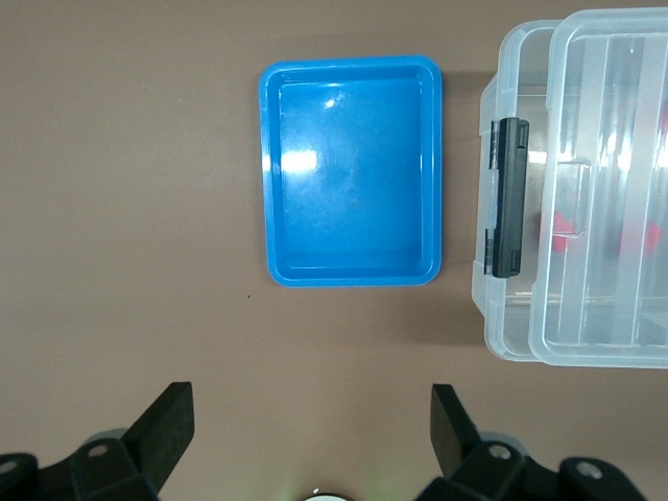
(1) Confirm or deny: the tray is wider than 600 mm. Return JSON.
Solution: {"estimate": false}
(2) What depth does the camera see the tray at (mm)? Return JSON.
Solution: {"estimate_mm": 609}
